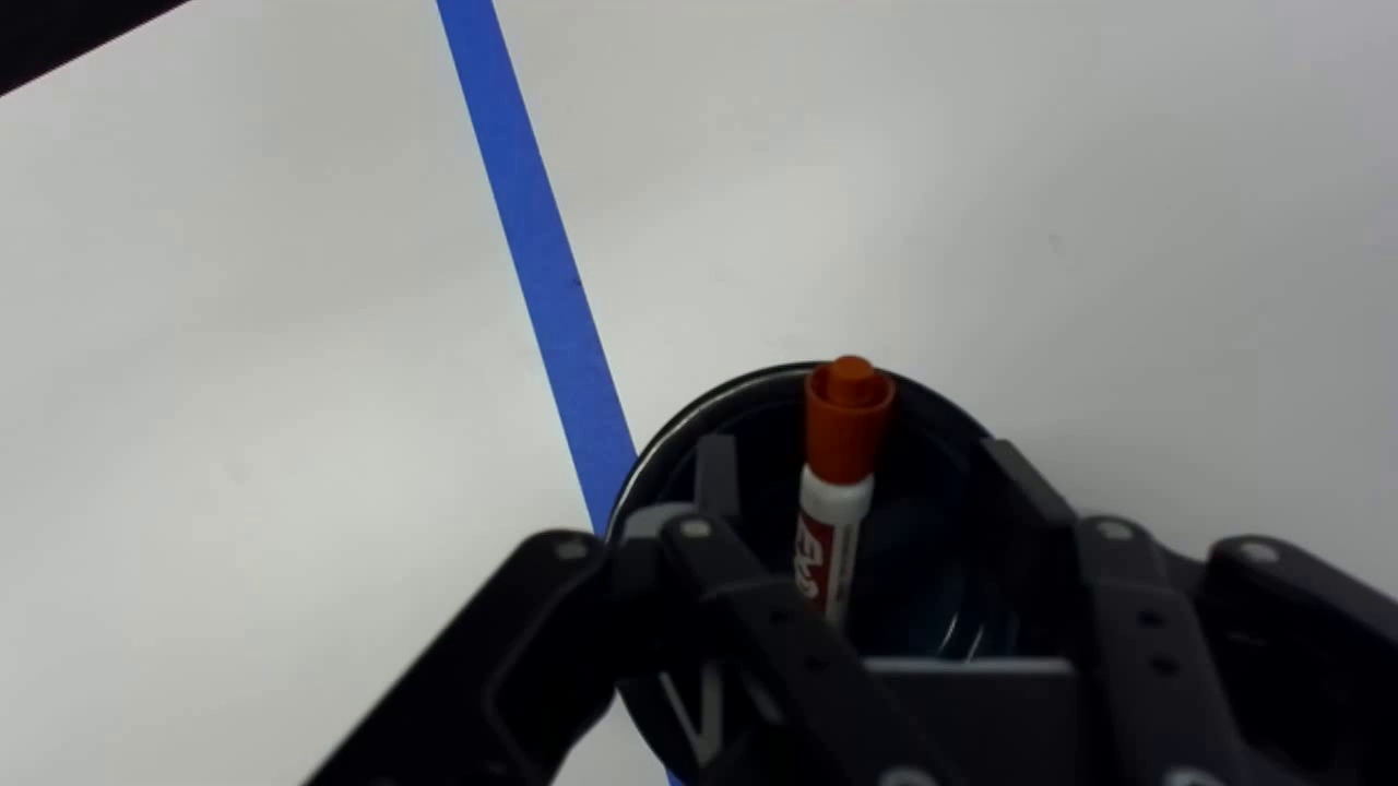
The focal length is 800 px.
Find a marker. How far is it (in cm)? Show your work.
Position in the image: (846, 385)
Edges: (801, 482), (871, 496)
Span in the image = sqrt((871 - 801)^2 + (496 - 482)^2) = 71 px
Physical span: about 1.6 cm
Depth = focal length * physical span / span in the image = 800 * 1.6 / 71 = 18.0 cm
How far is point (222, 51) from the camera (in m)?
0.368
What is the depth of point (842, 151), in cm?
29.7
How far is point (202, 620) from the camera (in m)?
0.319
